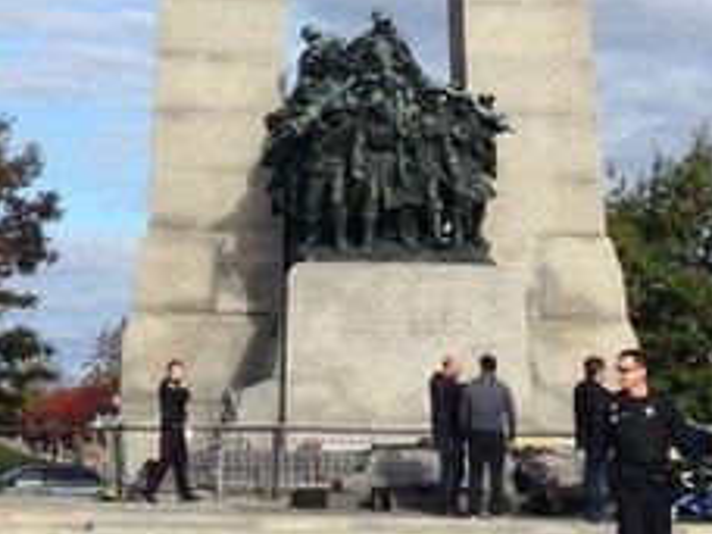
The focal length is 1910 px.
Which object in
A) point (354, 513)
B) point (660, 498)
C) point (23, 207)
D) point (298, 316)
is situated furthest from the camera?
point (23, 207)

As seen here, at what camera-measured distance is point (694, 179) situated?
166 ft

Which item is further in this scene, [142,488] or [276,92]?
[276,92]

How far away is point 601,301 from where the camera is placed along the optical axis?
86.9 feet

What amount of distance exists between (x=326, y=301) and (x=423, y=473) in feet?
10.4

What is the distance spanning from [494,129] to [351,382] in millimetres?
4073

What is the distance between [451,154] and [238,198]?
11.8 ft

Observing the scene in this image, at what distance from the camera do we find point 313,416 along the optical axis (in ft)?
76.1

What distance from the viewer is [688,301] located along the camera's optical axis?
157 ft

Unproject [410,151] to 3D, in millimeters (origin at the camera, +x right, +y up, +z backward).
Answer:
(695, 1473, -24388)

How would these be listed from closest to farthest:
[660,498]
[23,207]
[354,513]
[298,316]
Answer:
1. [660,498]
2. [354,513]
3. [298,316]
4. [23,207]

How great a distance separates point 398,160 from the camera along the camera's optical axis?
24.3 metres

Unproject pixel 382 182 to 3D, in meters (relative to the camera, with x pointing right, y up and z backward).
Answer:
(0.33, 1.07, -24.20)

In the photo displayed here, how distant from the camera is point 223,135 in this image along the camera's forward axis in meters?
26.8

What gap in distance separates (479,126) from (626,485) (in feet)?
44.9

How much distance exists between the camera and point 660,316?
159 feet

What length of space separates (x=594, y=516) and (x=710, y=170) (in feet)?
109

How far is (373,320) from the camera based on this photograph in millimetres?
23641

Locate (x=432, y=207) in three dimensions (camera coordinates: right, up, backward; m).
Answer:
(0.97, 0.75, -24.30)

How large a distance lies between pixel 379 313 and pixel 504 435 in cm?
508

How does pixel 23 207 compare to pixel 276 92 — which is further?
pixel 23 207

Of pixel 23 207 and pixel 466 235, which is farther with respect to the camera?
pixel 23 207

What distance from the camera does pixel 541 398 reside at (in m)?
25.3
